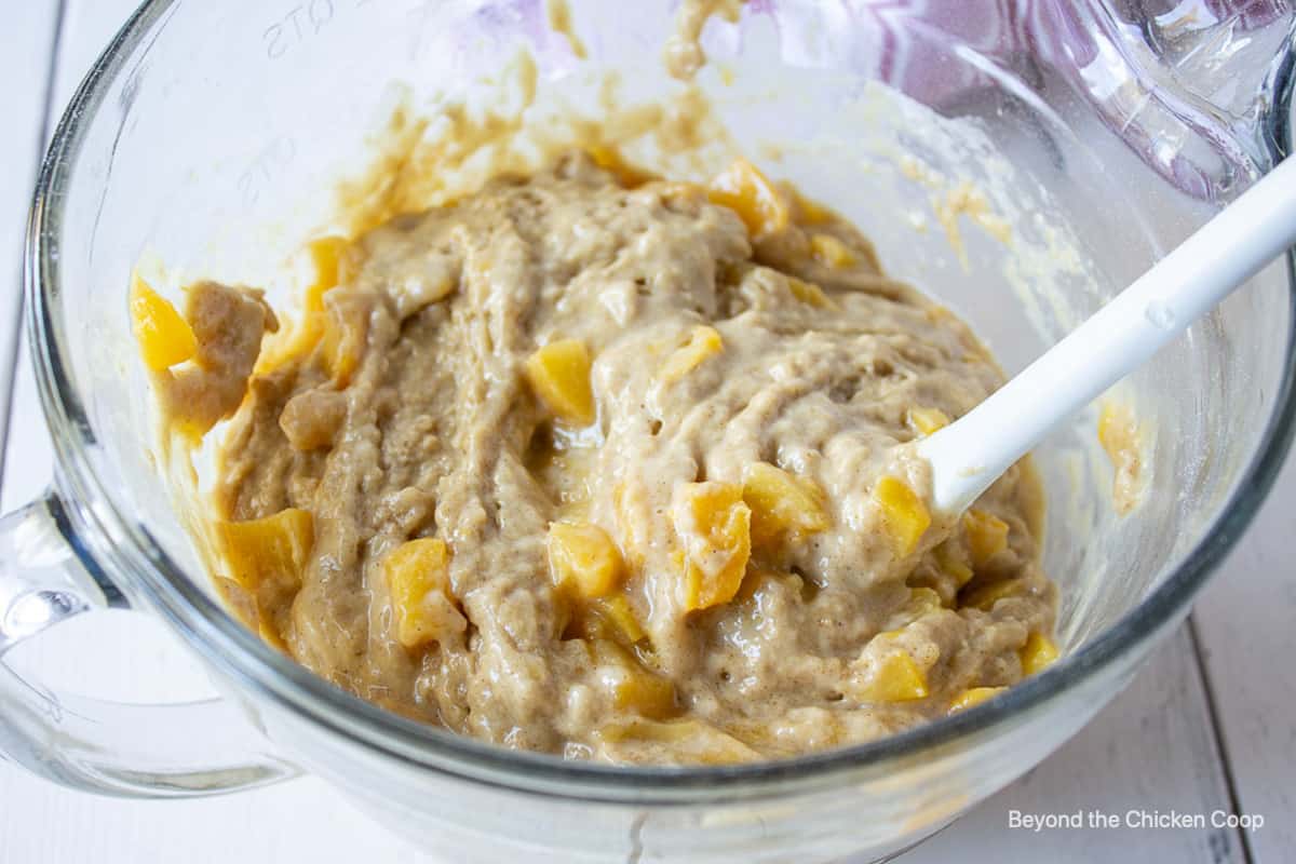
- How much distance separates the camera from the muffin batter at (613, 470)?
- 36.3 cm.
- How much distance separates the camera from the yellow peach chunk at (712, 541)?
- 33.8 cm.
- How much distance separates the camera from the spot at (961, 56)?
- 41.5 cm.
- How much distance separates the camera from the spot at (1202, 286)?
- 31.7 cm.
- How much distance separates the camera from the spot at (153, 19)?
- 35.4 cm.
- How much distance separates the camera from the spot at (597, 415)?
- 37.8 cm.
